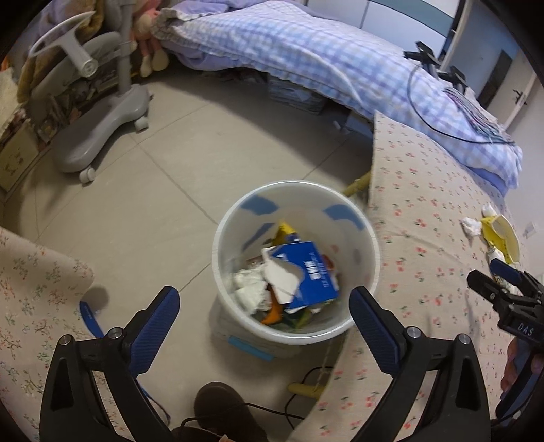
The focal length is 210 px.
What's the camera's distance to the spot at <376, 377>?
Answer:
Roughly 15.0cm.
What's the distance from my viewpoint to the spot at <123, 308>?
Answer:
About 42.7cm.
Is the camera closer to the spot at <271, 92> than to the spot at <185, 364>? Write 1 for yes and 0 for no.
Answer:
0
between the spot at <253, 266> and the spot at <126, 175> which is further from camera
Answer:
The spot at <126, 175> is the more distant one.
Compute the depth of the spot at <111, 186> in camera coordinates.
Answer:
Estimated at 58.2cm.
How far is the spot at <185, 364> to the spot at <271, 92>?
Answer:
Best guess: 108.0cm.
